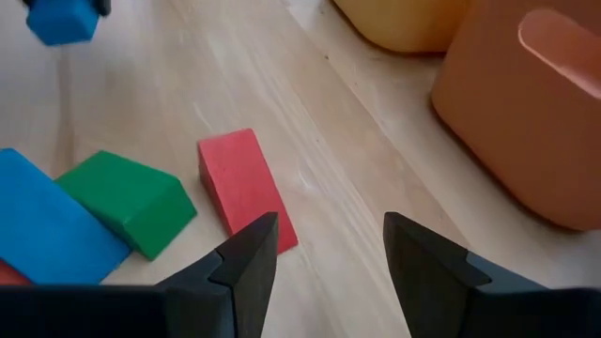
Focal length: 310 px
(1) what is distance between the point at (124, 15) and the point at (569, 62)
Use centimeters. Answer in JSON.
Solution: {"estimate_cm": 43.4}
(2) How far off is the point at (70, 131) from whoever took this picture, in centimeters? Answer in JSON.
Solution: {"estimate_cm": 16.5}
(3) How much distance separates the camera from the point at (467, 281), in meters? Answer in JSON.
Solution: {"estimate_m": 0.060}
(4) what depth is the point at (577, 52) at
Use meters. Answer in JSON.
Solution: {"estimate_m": 0.313}
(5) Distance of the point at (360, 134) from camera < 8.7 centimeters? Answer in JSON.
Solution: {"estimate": false}
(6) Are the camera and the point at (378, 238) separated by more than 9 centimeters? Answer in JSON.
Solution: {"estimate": true}
